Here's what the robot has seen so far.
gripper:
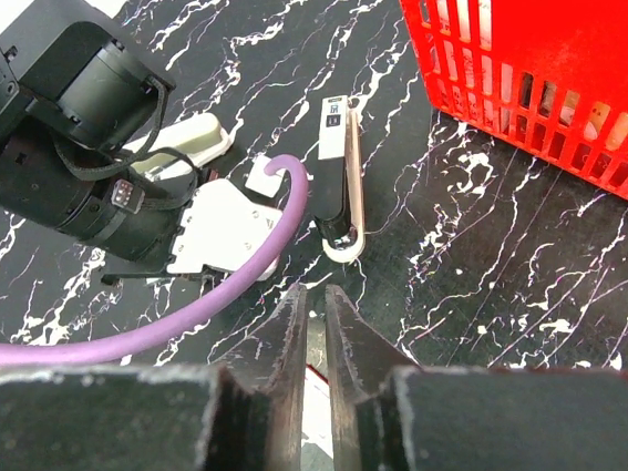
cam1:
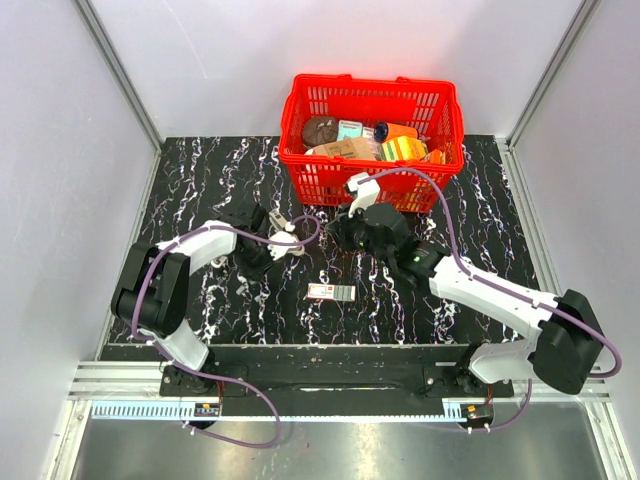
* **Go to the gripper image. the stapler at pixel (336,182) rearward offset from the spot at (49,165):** 4.4 inches
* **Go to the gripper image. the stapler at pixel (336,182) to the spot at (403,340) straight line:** 5.4 inches
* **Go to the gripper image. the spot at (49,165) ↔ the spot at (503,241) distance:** 12.5 inches
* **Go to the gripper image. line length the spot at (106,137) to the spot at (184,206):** 2.8 inches
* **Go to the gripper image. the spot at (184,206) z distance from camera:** 11.4 inches
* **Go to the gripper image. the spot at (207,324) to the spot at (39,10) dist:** 10.5 inches
